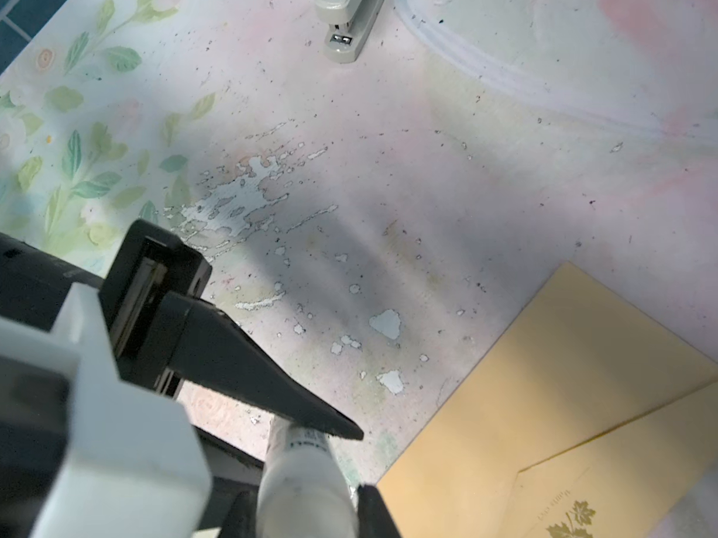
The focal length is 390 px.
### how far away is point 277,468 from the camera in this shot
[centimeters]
Around 10.1 cm

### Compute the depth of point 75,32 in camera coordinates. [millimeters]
Around 392 mm

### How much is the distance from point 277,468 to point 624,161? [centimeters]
Around 27.6 cm

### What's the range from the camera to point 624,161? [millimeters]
Around 275 mm

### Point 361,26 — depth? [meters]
Around 0.320 m

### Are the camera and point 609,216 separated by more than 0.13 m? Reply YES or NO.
YES

